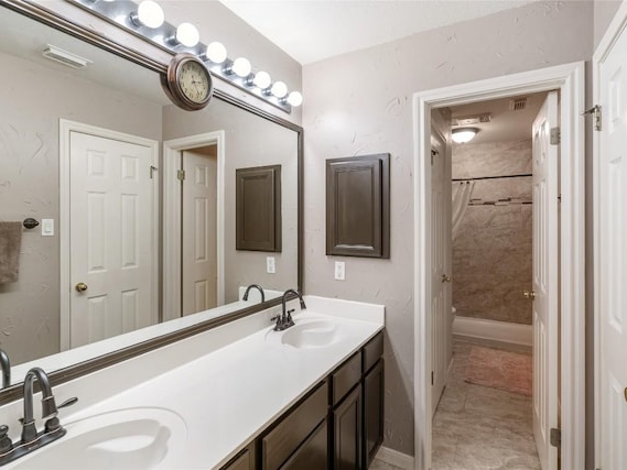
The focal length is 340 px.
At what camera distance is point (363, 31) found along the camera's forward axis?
183 cm

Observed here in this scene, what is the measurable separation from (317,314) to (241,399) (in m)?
1.05

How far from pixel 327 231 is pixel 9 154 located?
1.51m

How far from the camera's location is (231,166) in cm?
174

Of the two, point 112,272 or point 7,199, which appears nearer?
point 7,199

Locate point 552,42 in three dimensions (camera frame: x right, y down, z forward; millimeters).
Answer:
(1096, -883, 1562)

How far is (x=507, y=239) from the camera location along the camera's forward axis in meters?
3.82

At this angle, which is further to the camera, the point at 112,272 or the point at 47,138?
the point at 112,272

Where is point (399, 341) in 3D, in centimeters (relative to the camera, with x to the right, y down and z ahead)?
(49, 61, 196)

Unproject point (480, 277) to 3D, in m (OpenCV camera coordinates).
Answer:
(1.95, 0.50, 3.98)

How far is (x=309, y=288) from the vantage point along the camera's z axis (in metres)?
2.22

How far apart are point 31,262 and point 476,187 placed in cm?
408

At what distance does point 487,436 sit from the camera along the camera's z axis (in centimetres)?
222

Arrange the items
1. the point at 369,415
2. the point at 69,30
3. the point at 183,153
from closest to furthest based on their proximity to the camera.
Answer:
the point at 69,30 → the point at 183,153 → the point at 369,415

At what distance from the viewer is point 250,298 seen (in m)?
1.84

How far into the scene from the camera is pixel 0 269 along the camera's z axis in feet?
3.13

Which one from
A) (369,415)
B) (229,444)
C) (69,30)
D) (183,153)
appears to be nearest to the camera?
(229,444)

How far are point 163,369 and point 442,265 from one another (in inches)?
80.2

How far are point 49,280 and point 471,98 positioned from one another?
6.44 feet

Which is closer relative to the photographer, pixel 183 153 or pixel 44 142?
pixel 44 142

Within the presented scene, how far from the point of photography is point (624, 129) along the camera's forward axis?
114 centimetres

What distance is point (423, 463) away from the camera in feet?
6.17

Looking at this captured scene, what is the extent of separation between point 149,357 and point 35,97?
0.91 metres
